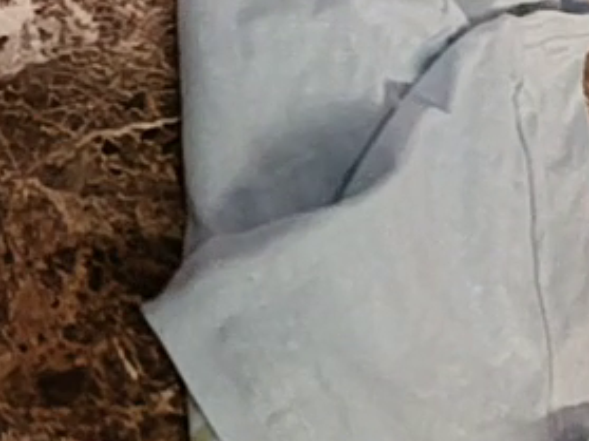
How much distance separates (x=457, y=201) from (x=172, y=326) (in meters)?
0.116

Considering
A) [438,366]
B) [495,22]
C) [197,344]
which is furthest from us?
[495,22]

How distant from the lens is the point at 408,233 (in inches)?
8.36

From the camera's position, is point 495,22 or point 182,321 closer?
point 182,321

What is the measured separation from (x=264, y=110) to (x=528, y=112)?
0.141 metres

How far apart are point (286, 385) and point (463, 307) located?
0.084 m

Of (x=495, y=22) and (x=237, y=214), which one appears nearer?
(x=237, y=214)

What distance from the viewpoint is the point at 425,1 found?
233 mm

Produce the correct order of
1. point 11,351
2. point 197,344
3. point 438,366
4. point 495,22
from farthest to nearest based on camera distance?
1. point 495,22
2. point 438,366
3. point 197,344
4. point 11,351

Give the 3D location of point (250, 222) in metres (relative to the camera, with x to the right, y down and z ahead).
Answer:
(-0.011, 0.001, 0.180)

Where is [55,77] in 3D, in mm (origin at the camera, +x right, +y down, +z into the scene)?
(-55, -34, 159)

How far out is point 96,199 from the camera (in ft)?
0.536

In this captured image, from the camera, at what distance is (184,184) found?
177 millimetres

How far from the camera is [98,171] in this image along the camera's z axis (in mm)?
165

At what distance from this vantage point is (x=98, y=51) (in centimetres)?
16.8

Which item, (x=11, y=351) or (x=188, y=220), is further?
(x=188, y=220)

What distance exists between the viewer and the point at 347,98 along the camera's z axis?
0.679 ft

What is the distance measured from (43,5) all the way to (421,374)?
148 mm

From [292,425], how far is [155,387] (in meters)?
0.037

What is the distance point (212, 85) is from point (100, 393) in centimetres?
8.0

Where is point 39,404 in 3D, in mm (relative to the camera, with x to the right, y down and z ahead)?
(-56, 40, 148)

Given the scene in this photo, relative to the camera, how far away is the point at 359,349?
19.4 cm

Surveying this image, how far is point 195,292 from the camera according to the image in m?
0.163
